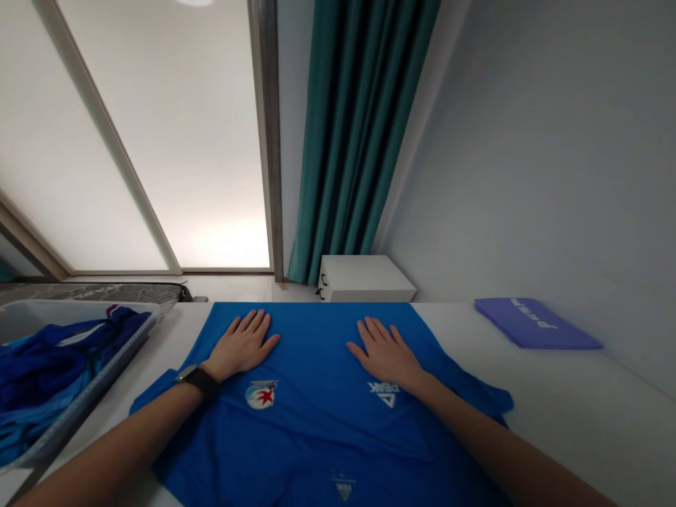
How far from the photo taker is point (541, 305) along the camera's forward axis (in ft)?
2.12

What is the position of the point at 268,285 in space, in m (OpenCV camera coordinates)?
(-0.578, 0.358, 1.757)

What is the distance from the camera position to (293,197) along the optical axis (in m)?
1.20

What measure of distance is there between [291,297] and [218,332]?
1.22 metres

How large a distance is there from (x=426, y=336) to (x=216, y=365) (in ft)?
1.37

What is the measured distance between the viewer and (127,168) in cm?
105.5

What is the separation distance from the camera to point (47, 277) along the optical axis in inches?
60.79

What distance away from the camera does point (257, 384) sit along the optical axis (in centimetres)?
34.4

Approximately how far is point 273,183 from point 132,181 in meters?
0.83

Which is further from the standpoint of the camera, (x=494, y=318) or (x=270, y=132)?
(x=270, y=132)

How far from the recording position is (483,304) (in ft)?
2.09

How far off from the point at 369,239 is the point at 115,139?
152.8 centimetres

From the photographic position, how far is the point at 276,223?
4.515ft

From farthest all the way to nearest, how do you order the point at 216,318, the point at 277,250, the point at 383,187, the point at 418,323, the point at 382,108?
the point at 277,250
the point at 383,187
the point at 382,108
the point at 418,323
the point at 216,318

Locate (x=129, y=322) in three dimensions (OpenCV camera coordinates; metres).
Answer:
(-0.416, 0.184, 0.377)

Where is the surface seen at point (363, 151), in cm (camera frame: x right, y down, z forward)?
(10.4, -61.0, 104.4)

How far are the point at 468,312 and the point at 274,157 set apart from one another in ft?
3.84

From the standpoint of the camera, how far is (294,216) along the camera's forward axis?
1.27m

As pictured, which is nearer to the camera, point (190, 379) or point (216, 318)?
point (190, 379)

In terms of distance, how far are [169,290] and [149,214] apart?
0.92 m

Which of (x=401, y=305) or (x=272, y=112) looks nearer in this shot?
(x=401, y=305)

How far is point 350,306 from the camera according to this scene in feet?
1.87

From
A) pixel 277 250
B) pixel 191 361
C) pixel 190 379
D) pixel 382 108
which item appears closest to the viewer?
pixel 190 379
